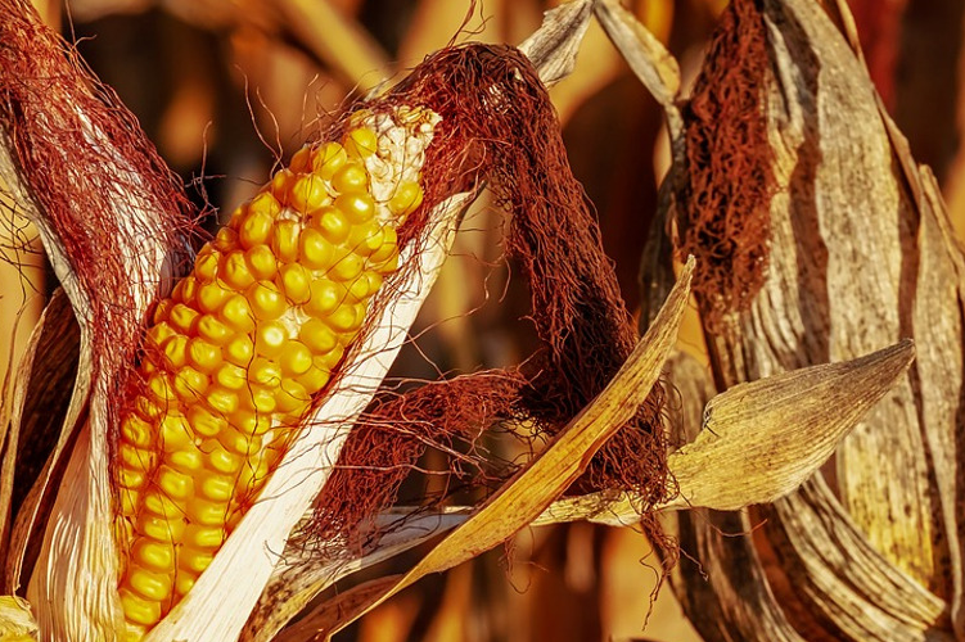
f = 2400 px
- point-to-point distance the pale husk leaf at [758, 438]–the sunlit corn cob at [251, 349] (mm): 159
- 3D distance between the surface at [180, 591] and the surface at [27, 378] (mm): 75
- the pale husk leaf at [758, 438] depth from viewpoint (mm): 726
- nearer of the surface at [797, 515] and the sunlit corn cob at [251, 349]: sunlit corn cob at [251, 349]
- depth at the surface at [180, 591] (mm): 678
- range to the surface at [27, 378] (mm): 680
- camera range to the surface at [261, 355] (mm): 660
